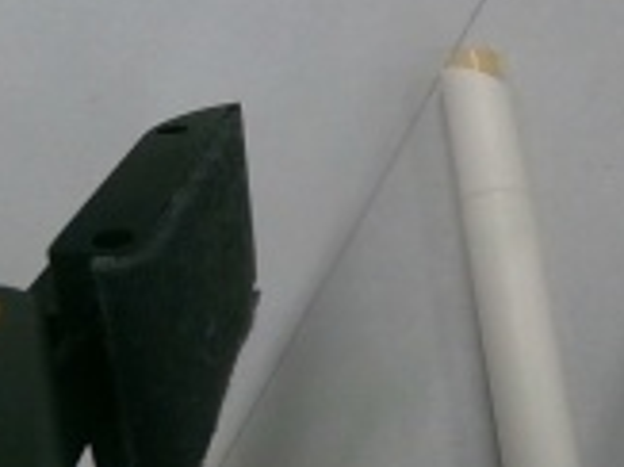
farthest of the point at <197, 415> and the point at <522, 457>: The point at <522, 457>
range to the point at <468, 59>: 15 centimetres
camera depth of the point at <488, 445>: 14 centimetres
